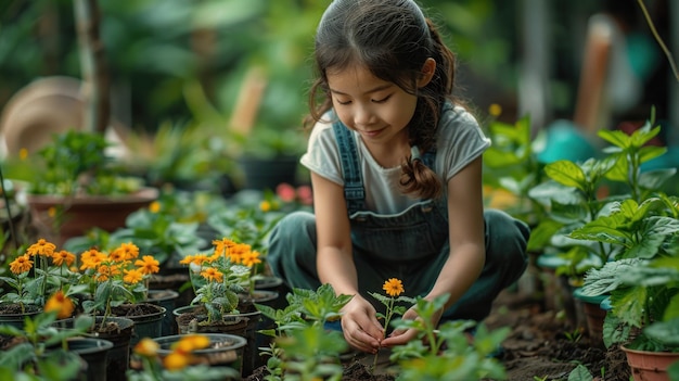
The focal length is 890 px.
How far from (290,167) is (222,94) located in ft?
16.5

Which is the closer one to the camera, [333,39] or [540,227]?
[333,39]

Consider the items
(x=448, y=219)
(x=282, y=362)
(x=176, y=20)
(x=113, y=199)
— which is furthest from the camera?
(x=176, y=20)

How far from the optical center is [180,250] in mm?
2902

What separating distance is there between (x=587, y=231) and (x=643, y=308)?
220 millimetres

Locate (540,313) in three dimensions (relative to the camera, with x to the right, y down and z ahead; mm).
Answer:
(755, 460, 3348)

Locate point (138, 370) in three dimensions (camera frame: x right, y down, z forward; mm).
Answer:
(-398, 356, 1763)

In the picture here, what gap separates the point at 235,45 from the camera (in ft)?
35.1

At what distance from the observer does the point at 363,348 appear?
2047 mm

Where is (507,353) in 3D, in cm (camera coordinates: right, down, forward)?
(51, 49, 270)

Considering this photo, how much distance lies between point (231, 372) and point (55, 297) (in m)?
0.35

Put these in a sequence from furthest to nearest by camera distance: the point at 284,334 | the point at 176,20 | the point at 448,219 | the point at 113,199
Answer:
the point at 176,20 → the point at 113,199 → the point at 448,219 → the point at 284,334

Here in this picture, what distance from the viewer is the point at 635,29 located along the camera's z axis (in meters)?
8.48

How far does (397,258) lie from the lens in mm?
2674

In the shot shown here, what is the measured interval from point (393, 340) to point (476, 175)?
0.63 metres

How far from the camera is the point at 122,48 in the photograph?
33.9ft

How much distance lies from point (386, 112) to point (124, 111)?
875 centimetres

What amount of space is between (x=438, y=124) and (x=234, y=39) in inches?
332

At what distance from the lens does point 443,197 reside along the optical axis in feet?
8.48

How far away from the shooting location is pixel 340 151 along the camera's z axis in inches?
100

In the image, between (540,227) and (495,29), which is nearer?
(540,227)

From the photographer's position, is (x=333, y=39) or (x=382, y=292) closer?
(x=333, y=39)

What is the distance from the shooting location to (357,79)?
2164mm
